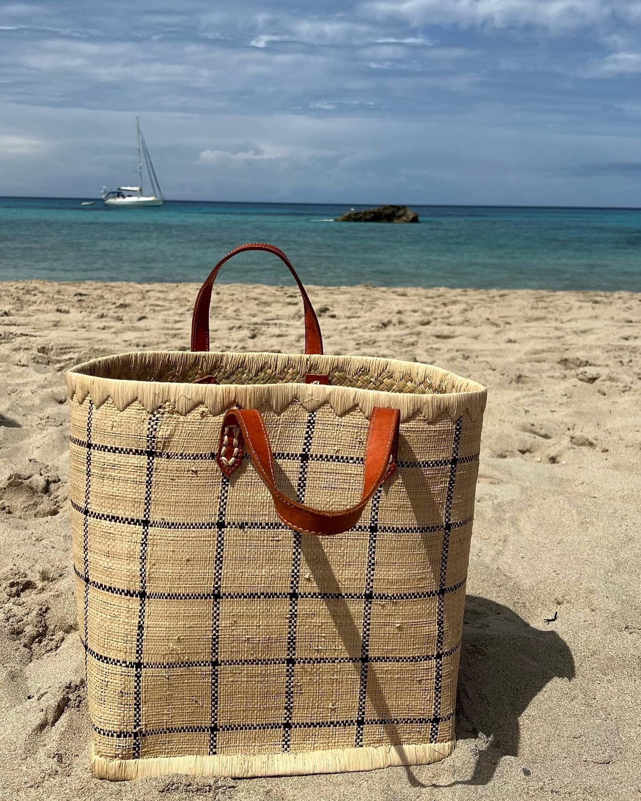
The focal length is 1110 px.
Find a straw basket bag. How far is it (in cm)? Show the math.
Location: (271, 556)
Edges: (267, 772), (271, 248)
Size in the image = sqrt((271 - 267)^2 + (772 - 248)^2) = 524 px
True size: about 48.0 cm
Distance from the camera = focal length * true size / size in the image = 1110 * 48.0 / 524 = 101.7 cm
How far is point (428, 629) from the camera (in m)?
1.05
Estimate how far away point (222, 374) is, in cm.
128.0
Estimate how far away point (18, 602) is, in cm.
126.3
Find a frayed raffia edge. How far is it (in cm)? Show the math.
Location: (270, 396)
Edges: (65, 376), (484, 392)
Size in the image = sqrt((484 - 65)^2 + (392 - 376)^2) = 419 px
True size: about 38.0 cm
Distance from the camera = focal length * true size / size in the image = 1110 * 38.0 / 419 = 100.7 cm
